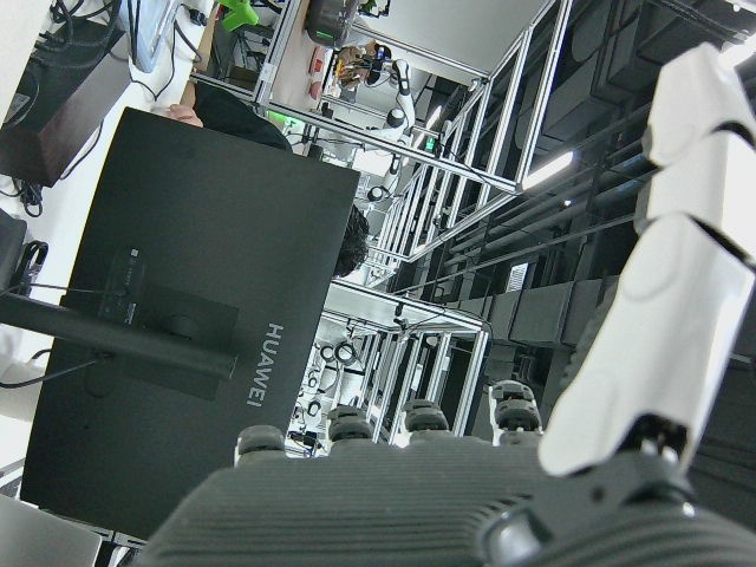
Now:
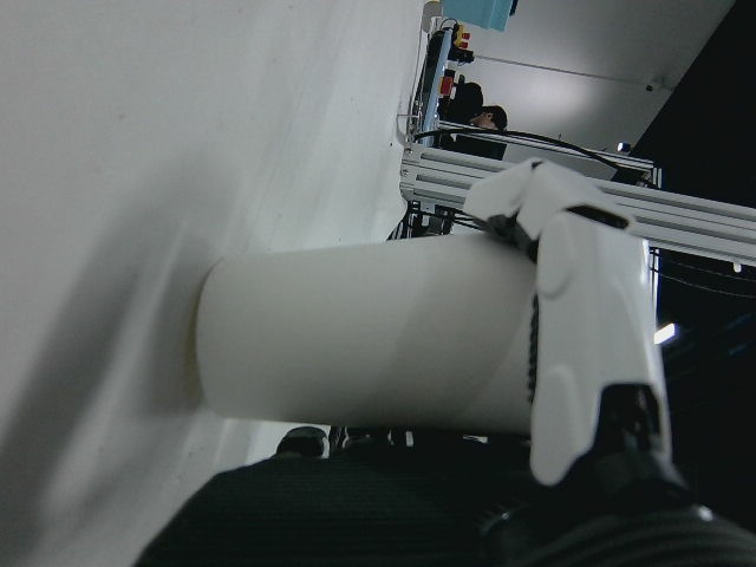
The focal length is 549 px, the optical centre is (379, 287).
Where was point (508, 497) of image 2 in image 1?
on the gripper
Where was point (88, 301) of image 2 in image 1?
out of view
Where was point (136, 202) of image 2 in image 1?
out of view
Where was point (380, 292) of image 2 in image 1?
out of view
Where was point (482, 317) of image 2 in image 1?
out of view
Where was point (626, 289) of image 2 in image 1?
moved
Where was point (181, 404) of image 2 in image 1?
out of view
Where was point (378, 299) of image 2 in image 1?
out of view
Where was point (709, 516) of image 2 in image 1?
on the gripper
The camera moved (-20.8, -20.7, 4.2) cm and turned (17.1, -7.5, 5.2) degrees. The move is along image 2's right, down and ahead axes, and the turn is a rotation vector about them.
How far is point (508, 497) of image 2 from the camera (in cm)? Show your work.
Same point in image 1: it moves with the camera, so can't triangulate
Depth by eye ~ 9.3 cm
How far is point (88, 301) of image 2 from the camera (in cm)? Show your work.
Same point in image 1: out of view, so can't triangulate
Depth by eye ~ 11.5 cm
